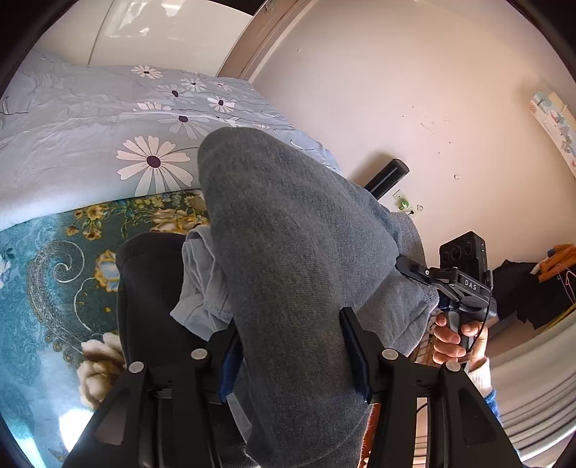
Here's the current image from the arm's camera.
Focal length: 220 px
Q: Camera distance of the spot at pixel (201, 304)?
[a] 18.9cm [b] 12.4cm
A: b
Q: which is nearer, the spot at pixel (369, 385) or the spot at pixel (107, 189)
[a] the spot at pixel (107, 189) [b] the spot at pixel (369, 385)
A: b
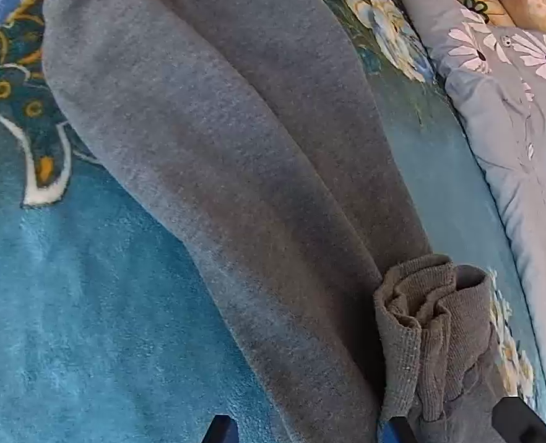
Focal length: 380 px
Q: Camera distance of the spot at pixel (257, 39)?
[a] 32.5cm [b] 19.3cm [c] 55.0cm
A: b
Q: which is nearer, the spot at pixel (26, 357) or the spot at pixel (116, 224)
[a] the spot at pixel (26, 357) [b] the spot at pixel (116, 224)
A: a
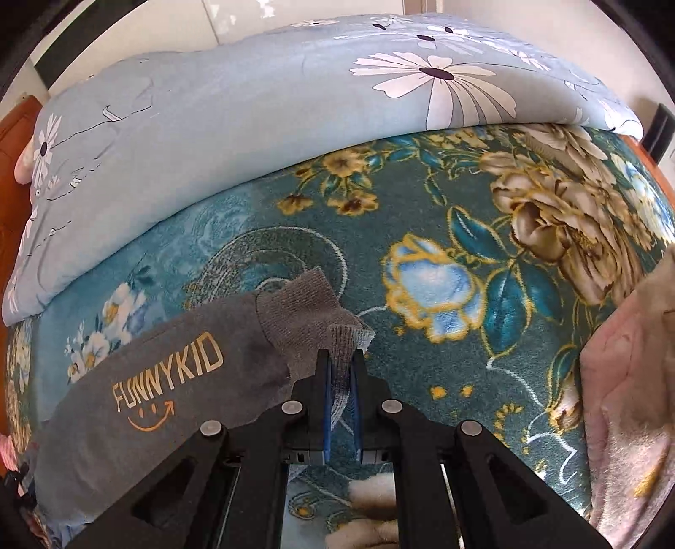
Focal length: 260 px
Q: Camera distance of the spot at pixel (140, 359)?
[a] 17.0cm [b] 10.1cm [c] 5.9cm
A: a
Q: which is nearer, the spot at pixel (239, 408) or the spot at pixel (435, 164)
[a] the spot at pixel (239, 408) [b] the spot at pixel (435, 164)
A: a
